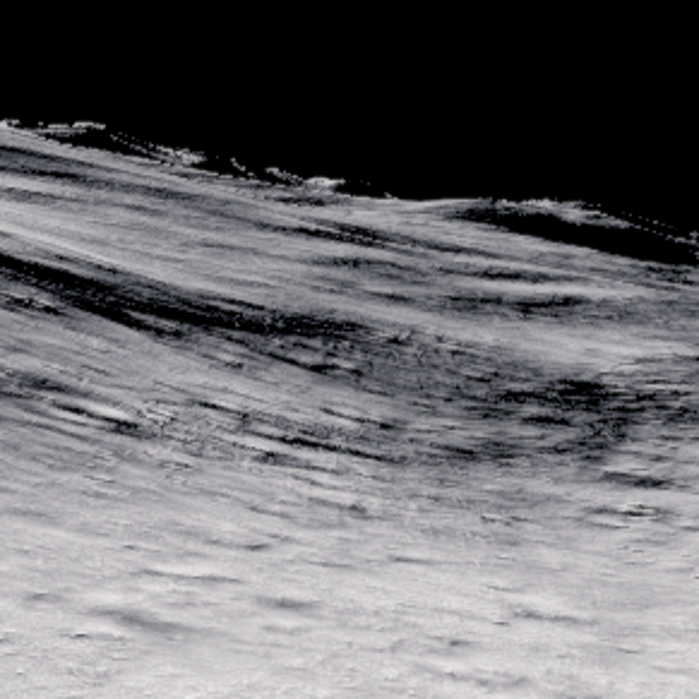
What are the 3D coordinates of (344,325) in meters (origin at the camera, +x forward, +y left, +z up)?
(41.28, -0.03, 1.06)

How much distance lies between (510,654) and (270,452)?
11484 mm

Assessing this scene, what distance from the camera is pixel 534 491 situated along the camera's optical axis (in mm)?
21387

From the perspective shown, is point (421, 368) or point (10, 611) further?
point (421, 368)

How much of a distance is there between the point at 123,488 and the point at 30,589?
5316 mm

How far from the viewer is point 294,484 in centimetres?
1770

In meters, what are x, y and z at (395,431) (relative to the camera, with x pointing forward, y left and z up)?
(25.75, -1.63, -2.82)

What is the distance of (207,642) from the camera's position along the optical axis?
8.31m

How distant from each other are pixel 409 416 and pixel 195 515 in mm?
15211

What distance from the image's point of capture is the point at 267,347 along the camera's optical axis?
33030 mm

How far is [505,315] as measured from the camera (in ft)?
194

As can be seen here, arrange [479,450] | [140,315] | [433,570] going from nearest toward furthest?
[433,570], [479,450], [140,315]

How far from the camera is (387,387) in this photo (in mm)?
31155

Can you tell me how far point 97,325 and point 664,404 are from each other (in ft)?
82.8

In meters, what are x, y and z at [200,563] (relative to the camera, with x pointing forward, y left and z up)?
(11.13, 2.01, -3.05)

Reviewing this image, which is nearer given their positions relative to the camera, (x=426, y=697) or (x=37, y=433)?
(x=426, y=697)

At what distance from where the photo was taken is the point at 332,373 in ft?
103

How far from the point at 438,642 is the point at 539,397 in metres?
25.9

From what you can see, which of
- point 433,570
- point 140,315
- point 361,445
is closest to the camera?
point 433,570

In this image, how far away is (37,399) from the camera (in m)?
18.8

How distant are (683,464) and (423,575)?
59.5 ft

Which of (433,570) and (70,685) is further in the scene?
(433,570)

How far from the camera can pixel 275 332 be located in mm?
35813
